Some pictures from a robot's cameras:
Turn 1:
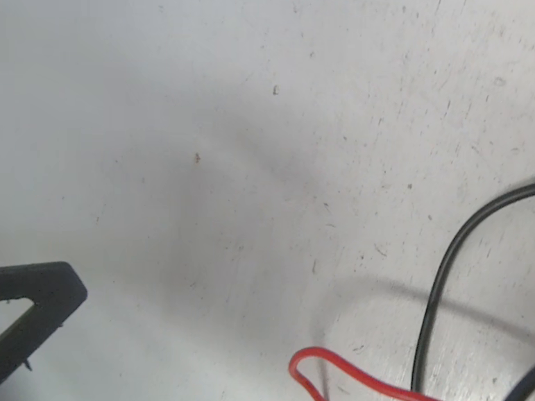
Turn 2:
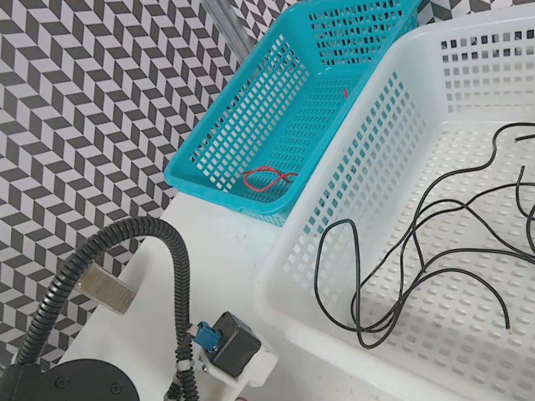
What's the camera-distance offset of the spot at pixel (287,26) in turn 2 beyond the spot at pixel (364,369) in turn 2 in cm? 40.9 centimetres
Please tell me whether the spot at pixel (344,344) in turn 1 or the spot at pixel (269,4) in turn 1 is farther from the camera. the spot at pixel (269,4) in turn 1
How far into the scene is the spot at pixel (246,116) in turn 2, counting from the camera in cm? 67.4 centimetres
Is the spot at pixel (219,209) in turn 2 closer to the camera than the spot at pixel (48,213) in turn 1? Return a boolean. false
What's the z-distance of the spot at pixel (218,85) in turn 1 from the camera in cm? 21.6 centimetres
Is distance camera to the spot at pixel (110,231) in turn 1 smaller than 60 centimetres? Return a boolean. true
